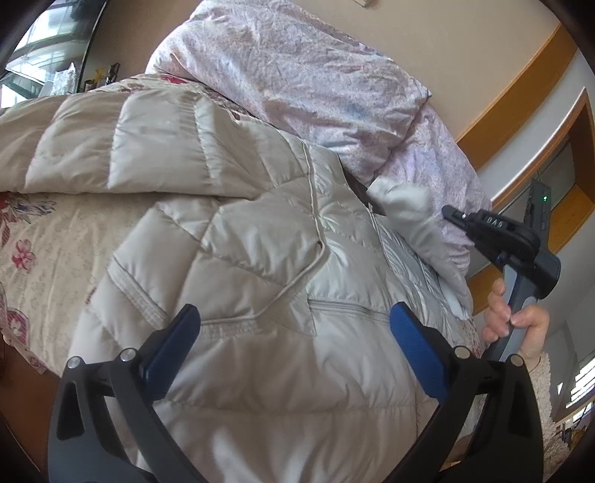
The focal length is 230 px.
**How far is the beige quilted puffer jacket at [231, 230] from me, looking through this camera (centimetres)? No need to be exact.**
18 cm

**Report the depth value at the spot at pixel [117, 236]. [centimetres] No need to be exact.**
14 cm

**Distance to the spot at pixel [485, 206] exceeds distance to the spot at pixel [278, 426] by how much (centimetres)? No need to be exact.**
52 cm

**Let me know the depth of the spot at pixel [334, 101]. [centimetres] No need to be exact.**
44 cm

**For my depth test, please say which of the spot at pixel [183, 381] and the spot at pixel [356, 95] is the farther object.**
the spot at pixel [356, 95]

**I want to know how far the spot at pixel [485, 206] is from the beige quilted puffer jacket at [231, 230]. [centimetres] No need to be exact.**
89 cm

